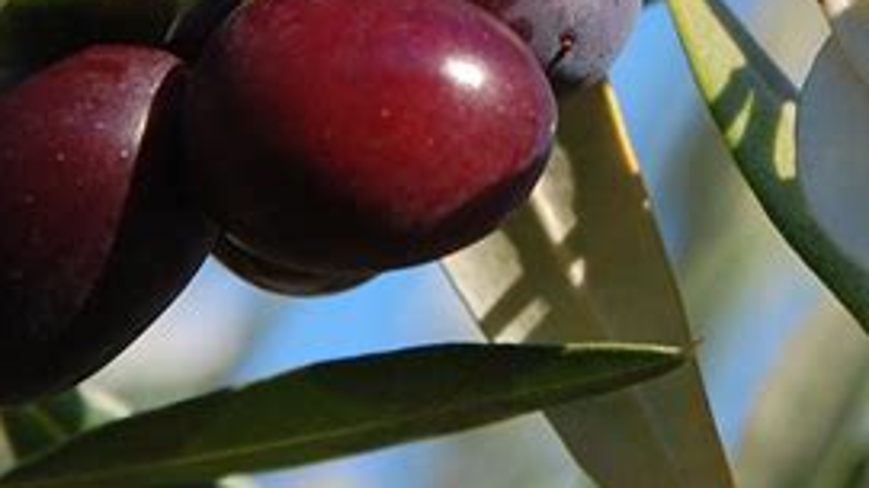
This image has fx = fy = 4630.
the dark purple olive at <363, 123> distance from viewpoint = 10.1 inches
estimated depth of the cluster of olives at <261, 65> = 10.1 inches
